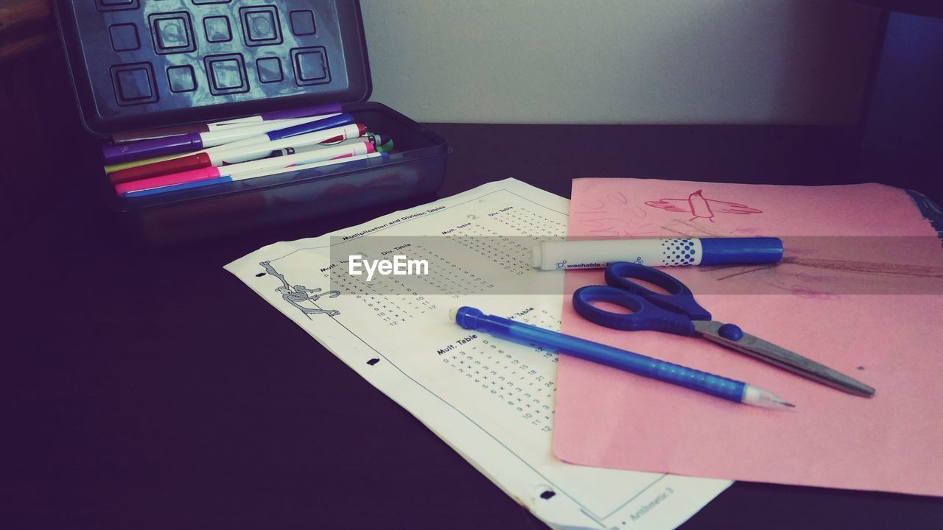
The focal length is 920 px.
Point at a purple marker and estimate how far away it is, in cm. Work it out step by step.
Pixel: (219, 138)
Opposite edges: (102, 154), (351, 119)
Apparent span = √((351 - 102)² + (154 - 119)²) = 251 px
Actual span ≈ 14.0 cm
Depth = focal length × actual span / apparent span = 920 × 14.0 / 251 = 51.3 cm
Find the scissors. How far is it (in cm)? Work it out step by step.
Pixel: (689, 321)
Opposite edges: (576, 289), (873, 391)
Apparent span = √((873 - 576)² + (391 - 289)²) = 314 px
Actual span ≈ 13.5 cm
Depth = focal length × actual span / apparent span = 920 × 13.5 / 314 = 39.6 cm
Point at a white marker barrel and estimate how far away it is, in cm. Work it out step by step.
Pixel: (657, 252)
Opposite edges: (533, 255), (782, 249)
Apparent span = √((782 - 533)² + (255 - 249)²) = 249 px
Actual span ≈ 12.0 cm
Depth = focal length × actual span / apparent span = 920 × 12.0 / 249 = 44.3 cm
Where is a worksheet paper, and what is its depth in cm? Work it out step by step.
Pixel: (464, 361)
Opposite edges: (336, 232), (672, 526)
Apparent span = √((672 - 336)² + (526 - 232)²) = 446 px
Actual span ≈ 19.4 cm
Depth = focal length × actual span / apparent span = 920 × 19.4 / 446 = 40.0 cm
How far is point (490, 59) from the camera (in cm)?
66.1
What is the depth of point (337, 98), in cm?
58.2
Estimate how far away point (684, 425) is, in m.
0.344
